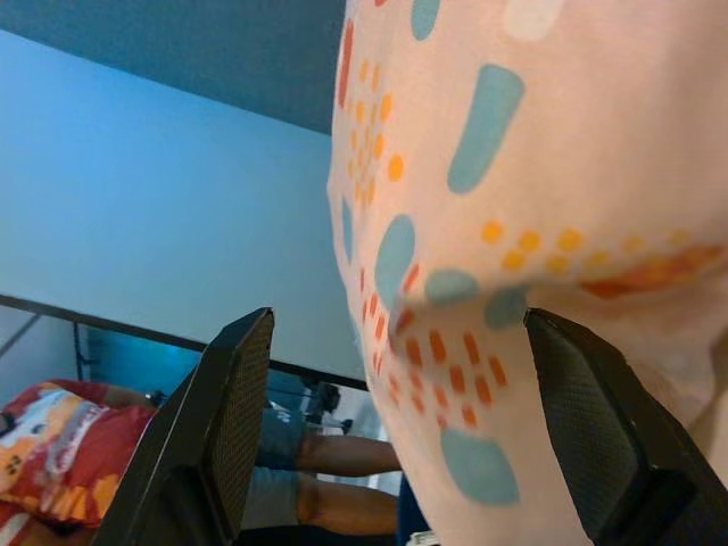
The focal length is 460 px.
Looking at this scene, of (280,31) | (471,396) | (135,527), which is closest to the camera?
(135,527)

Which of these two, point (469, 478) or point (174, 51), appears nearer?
point (469, 478)

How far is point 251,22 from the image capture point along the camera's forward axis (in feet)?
1.458

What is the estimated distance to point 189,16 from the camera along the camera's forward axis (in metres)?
0.451

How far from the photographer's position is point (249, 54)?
47.2cm

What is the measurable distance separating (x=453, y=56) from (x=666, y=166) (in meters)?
0.046

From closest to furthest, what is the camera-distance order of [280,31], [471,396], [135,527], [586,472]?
[135,527], [586,472], [471,396], [280,31]

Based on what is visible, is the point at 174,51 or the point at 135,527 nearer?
the point at 135,527

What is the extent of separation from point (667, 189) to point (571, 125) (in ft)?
0.065

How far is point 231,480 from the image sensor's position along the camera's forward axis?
0.259 ft

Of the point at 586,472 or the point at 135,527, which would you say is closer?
the point at 135,527

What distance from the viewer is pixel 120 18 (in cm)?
48.0

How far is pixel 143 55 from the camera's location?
1.722 feet

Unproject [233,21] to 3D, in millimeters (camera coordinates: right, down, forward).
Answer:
(-126, -239, 446)

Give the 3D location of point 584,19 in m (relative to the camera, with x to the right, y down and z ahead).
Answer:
(0.036, -0.041, 0.076)

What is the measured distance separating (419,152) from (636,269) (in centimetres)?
5.3

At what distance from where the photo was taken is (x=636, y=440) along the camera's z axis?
0.072m

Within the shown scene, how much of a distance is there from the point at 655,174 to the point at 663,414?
40 millimetres

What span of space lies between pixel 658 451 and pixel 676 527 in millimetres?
11

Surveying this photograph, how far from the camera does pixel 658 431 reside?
0.073m

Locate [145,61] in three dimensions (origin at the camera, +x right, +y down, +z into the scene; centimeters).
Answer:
(-25.5, -24.0, 53.8)

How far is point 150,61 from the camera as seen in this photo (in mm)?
535

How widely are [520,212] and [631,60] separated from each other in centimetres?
3.0
